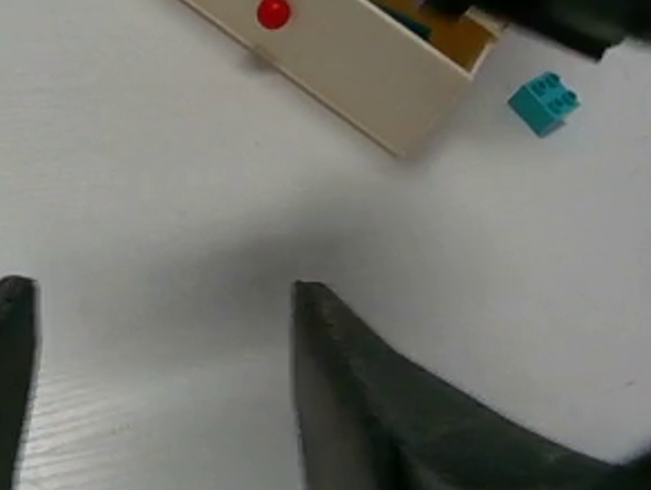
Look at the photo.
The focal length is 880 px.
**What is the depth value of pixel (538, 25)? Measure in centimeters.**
About 31.0 centimeters.

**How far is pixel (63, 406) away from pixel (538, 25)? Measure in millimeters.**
approx 249 millimeters

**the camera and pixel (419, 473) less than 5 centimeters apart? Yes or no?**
No

